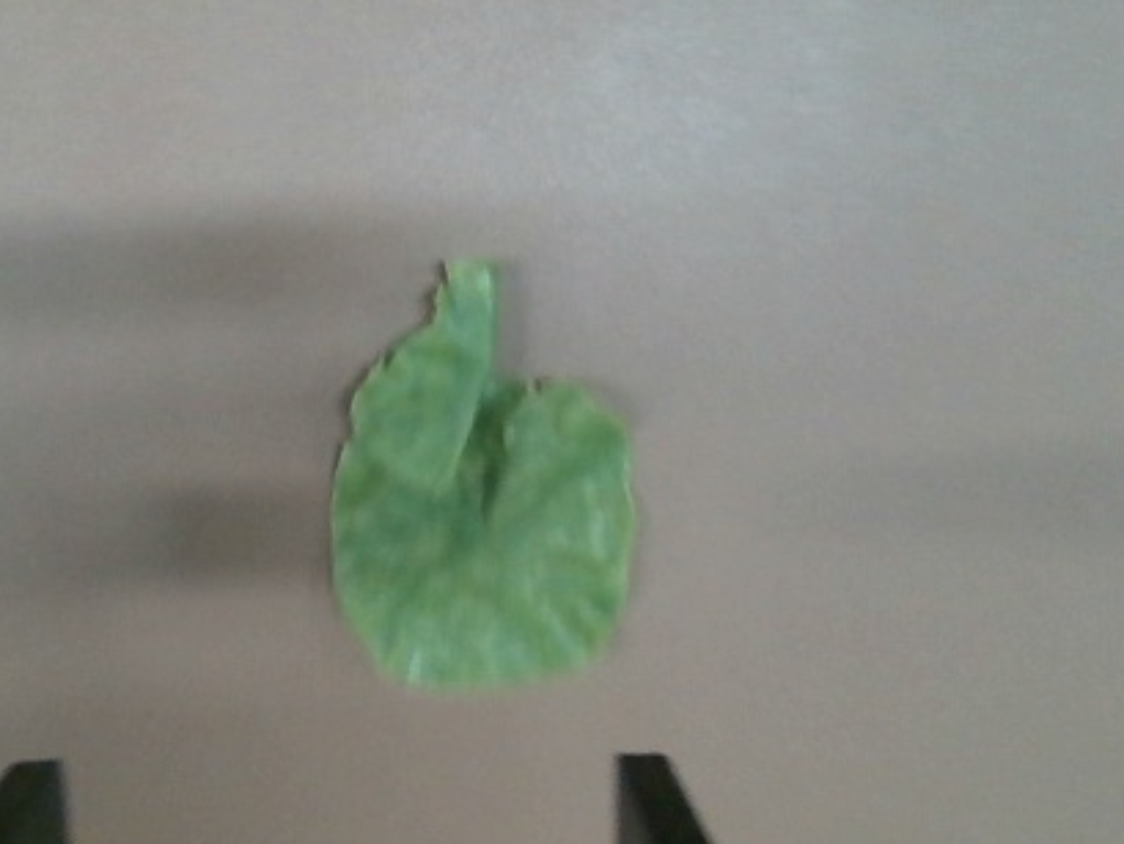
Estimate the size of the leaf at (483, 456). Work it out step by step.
Actual size: about 14.7 cm
Endpoints: (483, 265), (483, 685)
Size in the image = 685 - 265 = 420 px
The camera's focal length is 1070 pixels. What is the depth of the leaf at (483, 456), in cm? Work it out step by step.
Depth = focal length * actual size / size in the image = 1070 * 14.7 / 420 = 37.5 cm
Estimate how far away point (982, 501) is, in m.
0.355
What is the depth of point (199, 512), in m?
0.365
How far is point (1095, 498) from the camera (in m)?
0.353
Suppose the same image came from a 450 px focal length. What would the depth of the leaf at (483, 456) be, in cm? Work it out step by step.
Depth = focal length * actual size / size in the image = 450 * 14.7 / 420 = 15.8 cm
